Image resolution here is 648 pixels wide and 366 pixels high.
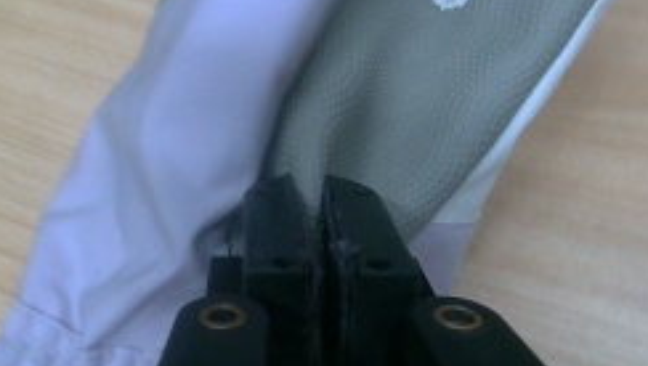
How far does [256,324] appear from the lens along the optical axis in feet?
0.226

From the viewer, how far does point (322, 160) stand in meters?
0.112

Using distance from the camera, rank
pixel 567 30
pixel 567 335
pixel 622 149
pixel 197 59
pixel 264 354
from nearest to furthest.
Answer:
pixel 264 354 < pixel 197 59 < pixel 567 30 < pixel 567 335 < pixel 622 149

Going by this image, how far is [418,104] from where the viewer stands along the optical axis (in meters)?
0.121

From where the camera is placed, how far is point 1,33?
18.3cm

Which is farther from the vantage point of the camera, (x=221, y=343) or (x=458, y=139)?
(x=458, y=139)

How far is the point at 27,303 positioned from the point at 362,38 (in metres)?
0.101

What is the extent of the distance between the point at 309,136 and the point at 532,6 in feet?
0.162

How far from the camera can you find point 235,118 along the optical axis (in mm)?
99

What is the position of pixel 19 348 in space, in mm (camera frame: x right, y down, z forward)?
(-70, 38, 124)

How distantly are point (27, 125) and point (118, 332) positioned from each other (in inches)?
3.31

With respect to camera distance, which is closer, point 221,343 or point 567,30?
point 221,343

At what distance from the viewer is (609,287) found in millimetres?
144

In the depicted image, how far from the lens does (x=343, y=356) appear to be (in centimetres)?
7.9

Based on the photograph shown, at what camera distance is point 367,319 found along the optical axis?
0.254ft

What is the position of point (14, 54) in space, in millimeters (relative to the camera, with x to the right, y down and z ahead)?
(-101, -42, 178)

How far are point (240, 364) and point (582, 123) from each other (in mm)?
134

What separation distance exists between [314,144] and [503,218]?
64 millimetres

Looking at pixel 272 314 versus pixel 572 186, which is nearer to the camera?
pixel 272 314

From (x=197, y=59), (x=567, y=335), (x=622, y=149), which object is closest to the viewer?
(x=197, y=59)

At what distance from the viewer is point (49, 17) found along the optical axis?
0.186 metres

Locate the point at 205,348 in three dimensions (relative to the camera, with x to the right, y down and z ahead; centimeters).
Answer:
(-1.3, 1.9, 6.4)

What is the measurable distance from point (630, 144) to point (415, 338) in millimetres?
116
